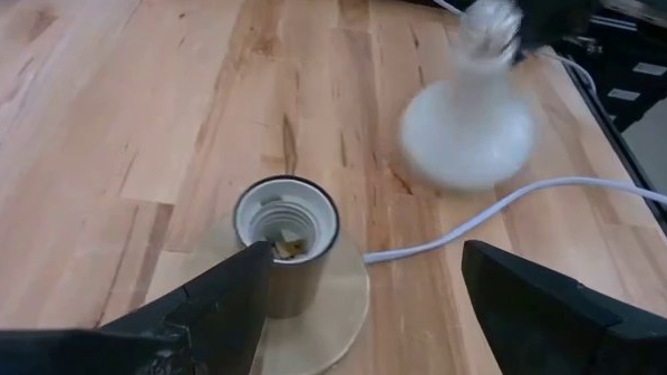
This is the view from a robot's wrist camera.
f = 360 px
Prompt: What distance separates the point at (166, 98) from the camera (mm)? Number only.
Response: 272

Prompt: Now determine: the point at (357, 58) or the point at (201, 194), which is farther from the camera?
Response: point at (357, 58)

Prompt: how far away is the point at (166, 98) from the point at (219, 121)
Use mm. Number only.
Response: 44

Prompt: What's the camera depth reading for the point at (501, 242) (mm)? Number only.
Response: 246

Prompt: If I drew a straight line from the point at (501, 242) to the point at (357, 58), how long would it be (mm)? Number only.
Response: 212

